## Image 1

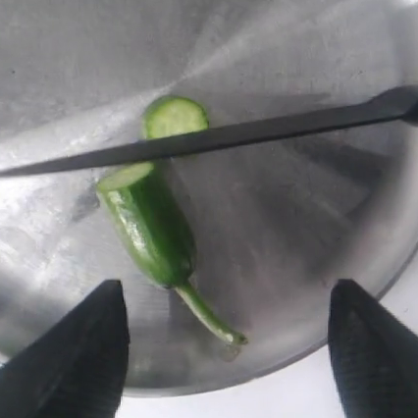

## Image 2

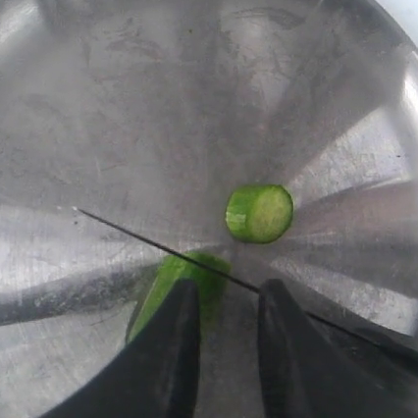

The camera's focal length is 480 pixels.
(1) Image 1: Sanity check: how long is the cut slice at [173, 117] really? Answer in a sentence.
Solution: My estimate is 0.027 m.
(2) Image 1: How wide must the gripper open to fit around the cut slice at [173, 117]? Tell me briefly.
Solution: About 0.017 m across.
